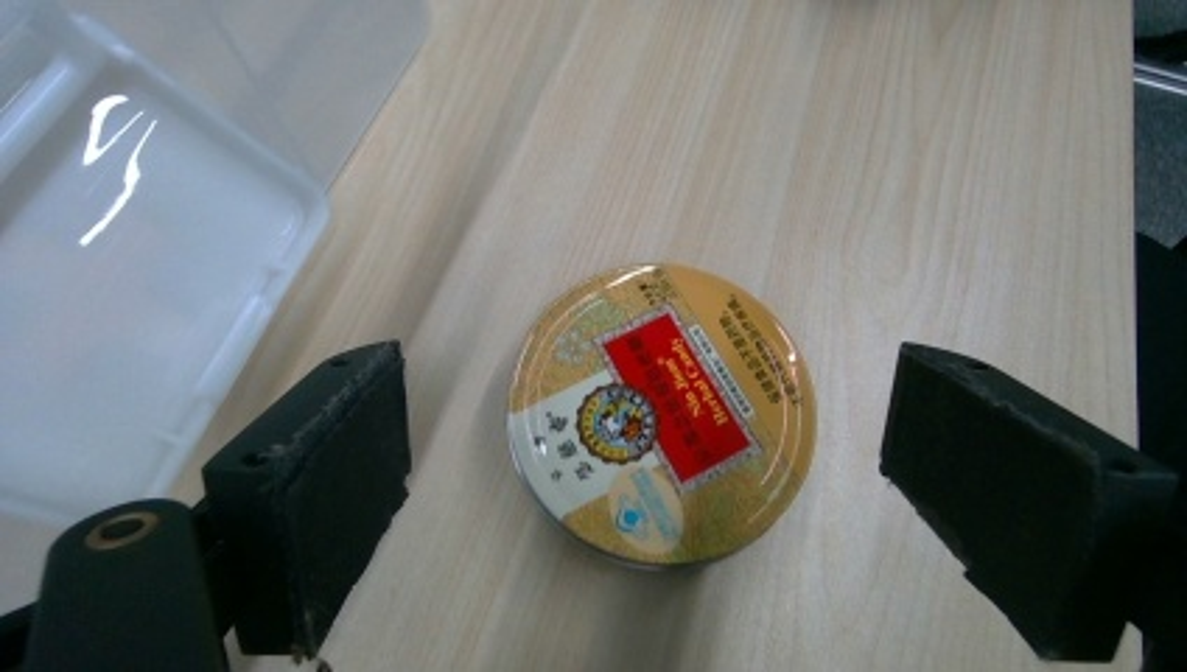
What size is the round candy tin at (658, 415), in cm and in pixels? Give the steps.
Actual size ≈ 6.8 cm
Opposite edges: (510, 415), (813, 415)
Size in pixels = 813 - 510 = 303 px
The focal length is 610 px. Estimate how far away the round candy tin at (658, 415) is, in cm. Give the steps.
Depth = focal length * actual size / size in pixels = 610 * 6.8 / 303 = 13.7 cm
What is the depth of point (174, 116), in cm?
10.3
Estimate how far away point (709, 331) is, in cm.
14.5
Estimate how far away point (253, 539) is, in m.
0.063
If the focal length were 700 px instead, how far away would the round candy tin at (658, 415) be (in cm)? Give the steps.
Depth = focal length * actual size / size in pixels = 700 * 6.8 / 303 = 15.7 cm
